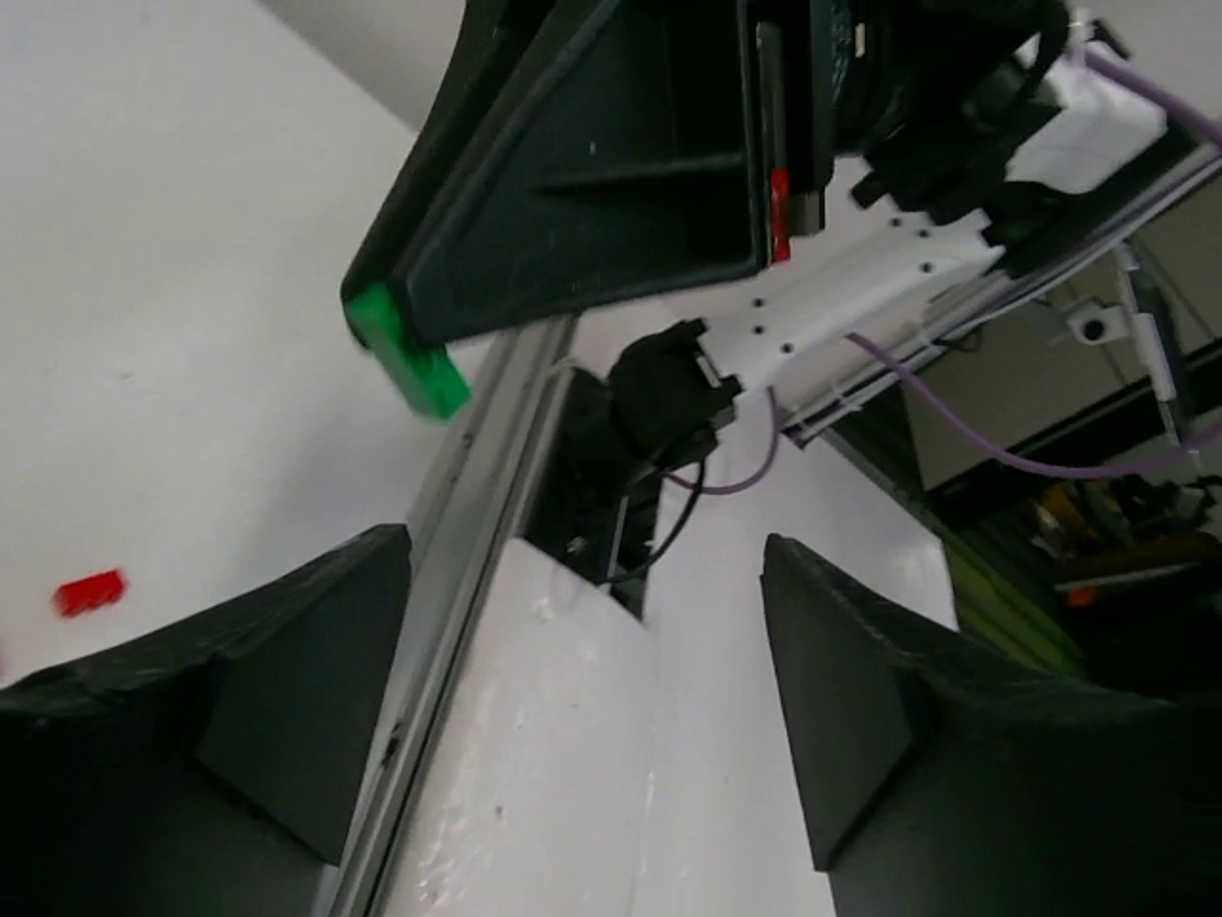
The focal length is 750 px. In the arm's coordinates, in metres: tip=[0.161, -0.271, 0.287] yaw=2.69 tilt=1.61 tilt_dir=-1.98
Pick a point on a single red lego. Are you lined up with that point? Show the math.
Single red lego: at (88, 593)
Going straight down, the gripper lands at: (186, 851)
Error right in the picture: about -0.078 m
Error up in the picture: about 0.087 m
Picture right, in the arm's axes = (cos(yaw), sin(yaw)) = (cos(2.69), sin(2.69)) = (-0.900, 0.436)
Picture up, in the arm's axes = (-sin(yaw), cos(yaw)) = (-0.436, -0.900)
Move = error right * picture right + error up * picture up = -0.078 * (-0.900, 0.436) + 0.087 * (-0.436, -0.900) = (0.032, -0.112) m
Target = tip + move = (0.161, -0.271) + (0.032, -0.112) = (0.193, -0.383) m
Distance to move = sqrt(0.032^2 + (-0.112)^2) = 0.116 m
Lined up (within 0.02 m)? 0.116 >= 0.02, so no
